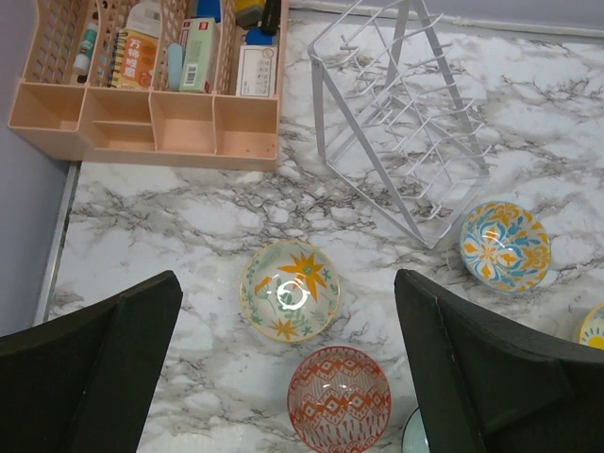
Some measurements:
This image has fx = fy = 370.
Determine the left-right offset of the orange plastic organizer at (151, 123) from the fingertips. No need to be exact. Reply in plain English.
The lateral move that lines the hand up with the orange plastic organizer is 194 millimetres to the left.
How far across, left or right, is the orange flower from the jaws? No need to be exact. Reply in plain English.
Relative to the jaws, the side-to-side position of the orange flower is 12 millimetres to the right.
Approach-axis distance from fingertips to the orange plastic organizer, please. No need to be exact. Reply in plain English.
The orange plastic organizer lies ahead of the gripper tips, along the gripper axis, by 344 millimetres.
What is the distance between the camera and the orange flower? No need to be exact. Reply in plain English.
The orange flower has a depth from the camera of 489 millimetres.
